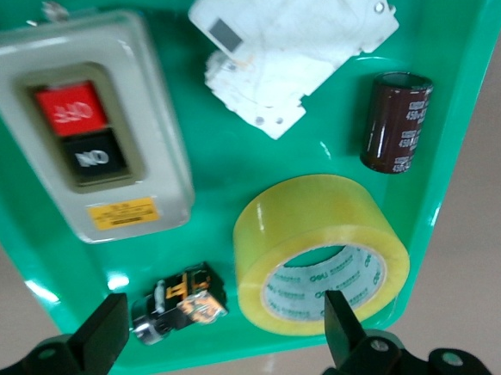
Looking down the gripper's axis, how far ahead of the tips is the tape seen at (313, 235)? Round it. Use a full sentence.
Along where the gripper points, the separation between its tips and the tape seen at (313, 235) is 2 cm.
Find the left/right offset of the tape seen at (313, 235) relative to the tips of the gripper. Round it. Use a full sentence.
For the fingers to line up with the tape seen at (313, 235), the hand should shift 5 cm to the right.
Is the fingertip distance to the green tray seen at (451, 9) shorter than 10 cm?
no
how much left or right till im lined up with the switch box seen at (77, 90)
Round it. Use a full sentence.
The arm's lateral step to align the jaws with the switch box seen at (77, 90) is 5 cm to the left.
